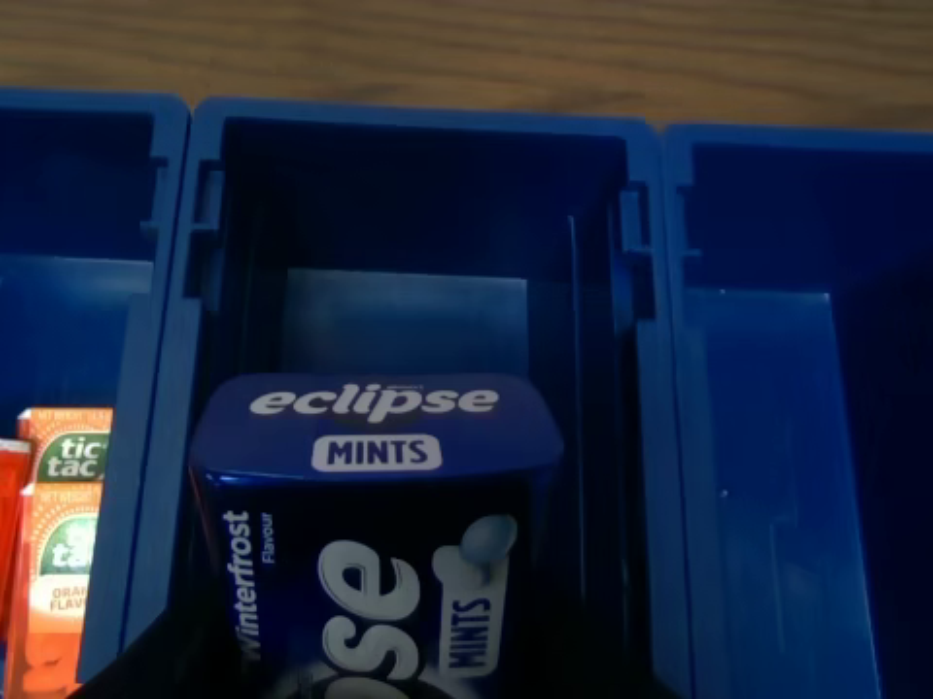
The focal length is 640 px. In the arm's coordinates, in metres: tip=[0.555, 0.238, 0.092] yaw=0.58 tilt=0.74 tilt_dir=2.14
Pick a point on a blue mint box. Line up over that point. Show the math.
Blue mint box: at (380, 509)
Where the gripper would land: (395, 550)
Gap right in the image ≈ -0.002 m
Gap up in the image ≈ 0.006 m
Image right, in the arm's axes = (cos(yaw), sin(yaw)) = (cos(0.58), sin(0.58)) = (0.836, 0.548)
Image up, in the arm's axes = (-sin(yaw), cos(yaw)) = (-0.548, 0.836)
Move = gap right · image right + gap up · image up = -0.002 · (0.836, 0.548) + 0.006 · (-0.548, 0.836) = (-0.005, 0.004) m
Goal = tip + move = (0.555, 0.238) + (-0.005, 0.004) = (0.550, 0.242) m
Length of the move = √((-0.005)² + 0.004²) = 0.006 m
Lined up before the move (within 0.02 m)? 0.006 < 0.02, so yes
